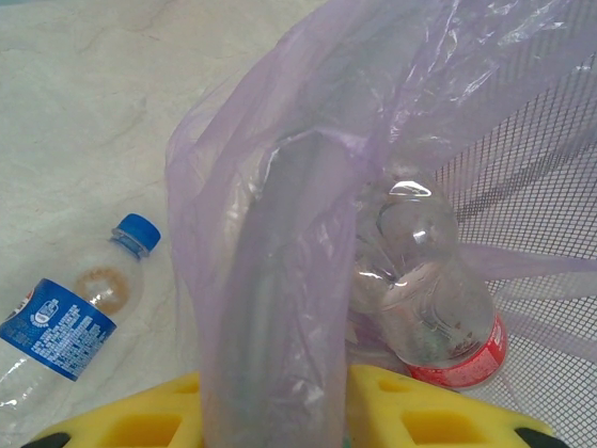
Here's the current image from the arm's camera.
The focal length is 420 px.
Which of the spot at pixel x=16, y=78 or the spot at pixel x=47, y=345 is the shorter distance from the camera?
the spot at pixel x=47, y=345

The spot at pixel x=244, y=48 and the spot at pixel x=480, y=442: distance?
16.6 in

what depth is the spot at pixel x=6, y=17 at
13.8 in

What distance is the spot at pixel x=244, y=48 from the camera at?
16.6 in

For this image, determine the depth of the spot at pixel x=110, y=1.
15.3 in

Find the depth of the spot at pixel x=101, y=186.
13.0 in

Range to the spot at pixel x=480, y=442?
2.4 in

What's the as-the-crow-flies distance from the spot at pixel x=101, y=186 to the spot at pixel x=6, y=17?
6.8 in

